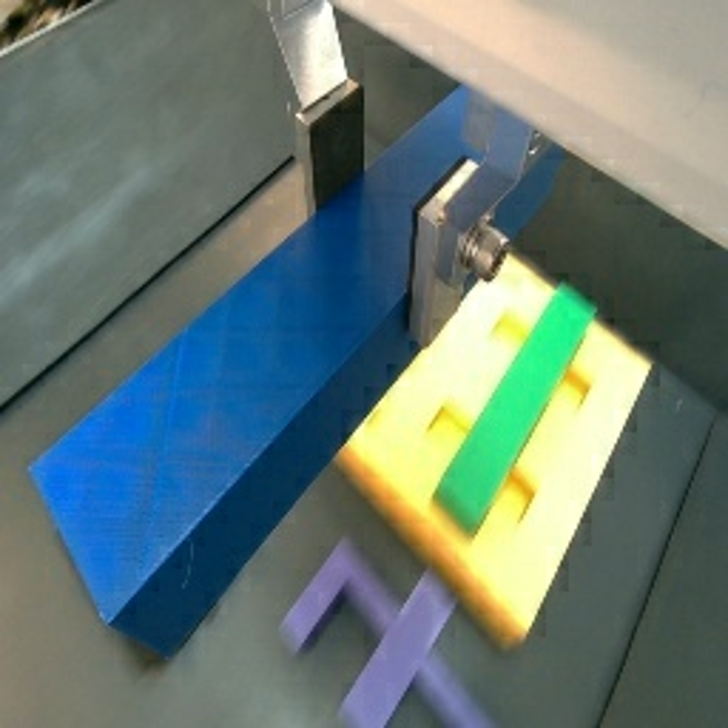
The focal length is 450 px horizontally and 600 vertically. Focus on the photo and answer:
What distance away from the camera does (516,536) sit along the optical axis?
345mm

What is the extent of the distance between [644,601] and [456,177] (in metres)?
0.387

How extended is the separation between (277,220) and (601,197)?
0.364 meters

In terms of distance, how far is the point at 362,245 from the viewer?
150 mm

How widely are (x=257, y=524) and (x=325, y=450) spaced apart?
27mm

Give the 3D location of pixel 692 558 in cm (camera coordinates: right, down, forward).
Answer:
(28.5, 12.4, 37.2)

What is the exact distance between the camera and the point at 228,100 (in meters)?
0.554

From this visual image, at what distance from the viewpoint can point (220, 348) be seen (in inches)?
5.20

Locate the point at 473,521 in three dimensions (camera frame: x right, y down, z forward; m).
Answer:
(0.087, 0.088, 0.326)

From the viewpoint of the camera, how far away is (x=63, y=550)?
0.385m

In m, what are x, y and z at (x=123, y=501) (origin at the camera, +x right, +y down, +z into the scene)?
(-0.058, 0.026, 0.111)

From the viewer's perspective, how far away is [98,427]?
0.120 metres

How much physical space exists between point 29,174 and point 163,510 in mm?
476

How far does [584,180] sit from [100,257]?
1.687ft

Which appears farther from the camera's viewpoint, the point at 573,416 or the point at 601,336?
the point at 601,336

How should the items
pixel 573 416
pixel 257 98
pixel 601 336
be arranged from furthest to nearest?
pixel 257 98 → pixel 601 336 → pixel 573 416

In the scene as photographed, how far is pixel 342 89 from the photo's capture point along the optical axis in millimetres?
147

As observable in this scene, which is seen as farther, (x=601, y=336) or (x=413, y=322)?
(x=601, y=336)

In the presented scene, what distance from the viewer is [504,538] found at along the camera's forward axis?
344 mm

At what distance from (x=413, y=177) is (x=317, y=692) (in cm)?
31.2

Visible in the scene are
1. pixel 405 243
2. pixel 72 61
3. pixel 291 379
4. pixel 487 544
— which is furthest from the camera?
pixel 72 61

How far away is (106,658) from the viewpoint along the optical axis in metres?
0.356
